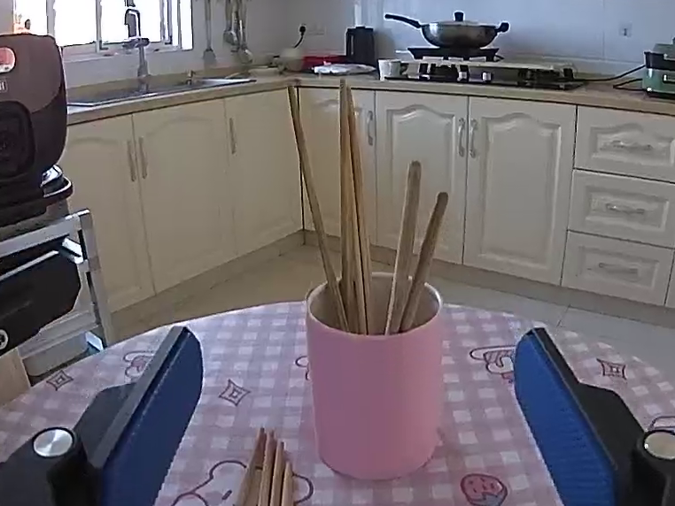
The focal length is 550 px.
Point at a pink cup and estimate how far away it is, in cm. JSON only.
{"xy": [380, 392], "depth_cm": 28.0}
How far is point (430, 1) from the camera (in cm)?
245.4
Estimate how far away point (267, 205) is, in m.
2.306
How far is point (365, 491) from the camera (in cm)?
29.1
